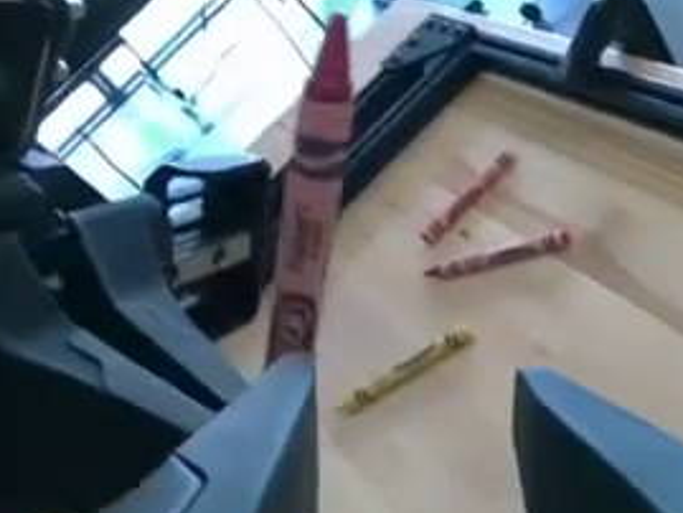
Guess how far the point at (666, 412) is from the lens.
35.8 centimetres.
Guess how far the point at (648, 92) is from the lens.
47.7 centimetres.
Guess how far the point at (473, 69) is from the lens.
60.5 centimetres.
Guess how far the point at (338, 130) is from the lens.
12.3 centimetres.
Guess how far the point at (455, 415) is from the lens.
42.4 centimetres.
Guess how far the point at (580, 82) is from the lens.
50.5 centimetres.
